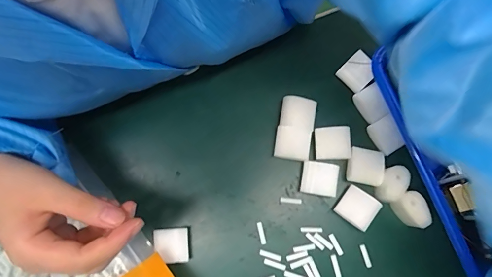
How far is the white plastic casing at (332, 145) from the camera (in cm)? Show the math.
Edge pixels: (314, 142), (351, 142)
Physical size ~ 3.8 cm
Apparent size = 351 - 314 = 37 px
Focal length ~ 350 px
Distance from the camera = focal length * physical size / apparent size = 350 * 3.8 / 37 = 35.9 cm
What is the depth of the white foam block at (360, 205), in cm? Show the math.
Edge pixels: (342, 196), (374, 218)
Physical size ~ 4.0 cm
Apparent size = sqrt((374 - 342)**2 + (218 - 196)**2) = 39 px
Distance from the camera = focal length * physical size / apparent size = 350 * 4.0 / 39 = 35.9 cm
